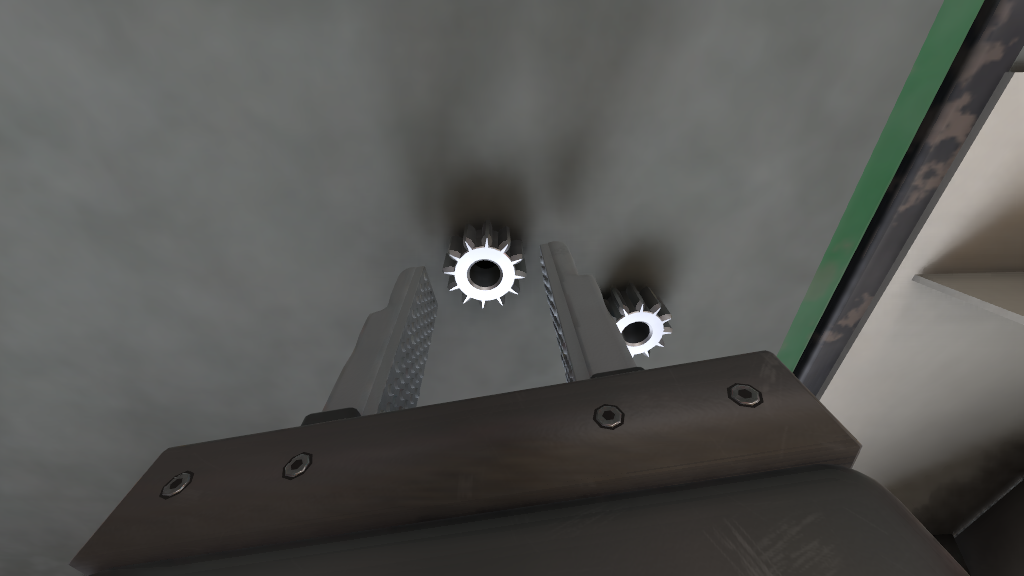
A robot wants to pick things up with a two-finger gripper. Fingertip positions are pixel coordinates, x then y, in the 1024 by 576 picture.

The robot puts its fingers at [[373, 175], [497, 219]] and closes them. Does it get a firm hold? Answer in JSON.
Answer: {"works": false, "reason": "finger_hits_object"}

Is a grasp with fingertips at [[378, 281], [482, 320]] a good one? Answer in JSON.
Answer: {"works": false, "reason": "misses"}

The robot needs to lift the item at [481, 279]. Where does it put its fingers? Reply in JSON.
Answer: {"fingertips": [[418, 254], [549, 261]]}

